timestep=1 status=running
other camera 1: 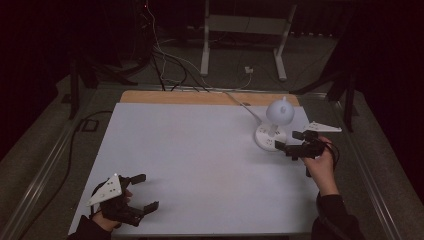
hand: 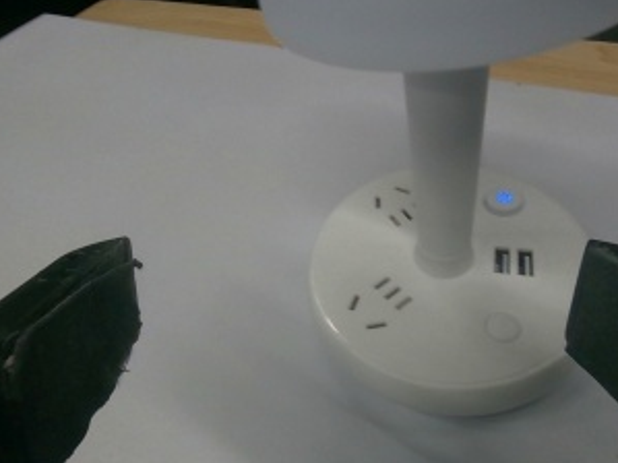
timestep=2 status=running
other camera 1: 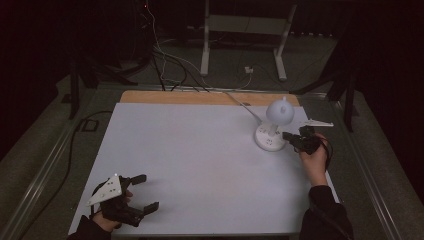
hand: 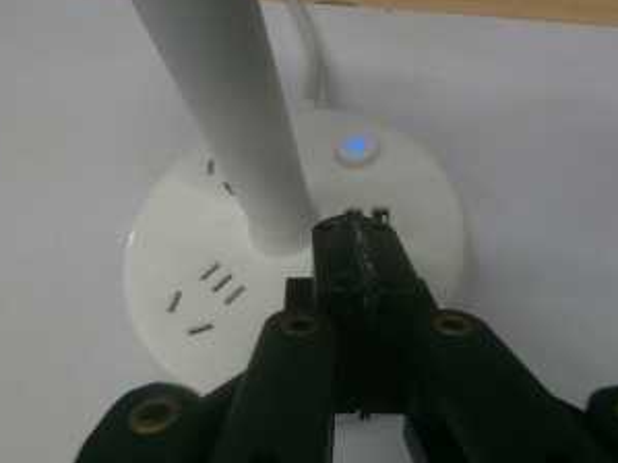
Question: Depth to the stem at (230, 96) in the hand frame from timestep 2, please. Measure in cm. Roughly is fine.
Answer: 9 centimeters.

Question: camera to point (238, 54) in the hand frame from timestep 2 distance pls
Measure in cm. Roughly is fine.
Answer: 9 centimeters.

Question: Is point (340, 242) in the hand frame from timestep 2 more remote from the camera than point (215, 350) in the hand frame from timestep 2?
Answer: No.

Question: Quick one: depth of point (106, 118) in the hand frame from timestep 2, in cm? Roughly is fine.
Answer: 25 centimeters.

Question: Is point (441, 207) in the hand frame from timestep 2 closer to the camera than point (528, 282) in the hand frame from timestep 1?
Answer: Yes.

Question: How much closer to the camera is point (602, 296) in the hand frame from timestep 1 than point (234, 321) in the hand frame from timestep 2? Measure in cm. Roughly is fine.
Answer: 6 centimeters.

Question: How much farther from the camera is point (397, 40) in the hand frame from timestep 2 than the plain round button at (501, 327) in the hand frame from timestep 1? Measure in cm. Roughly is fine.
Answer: 8 centimeters.

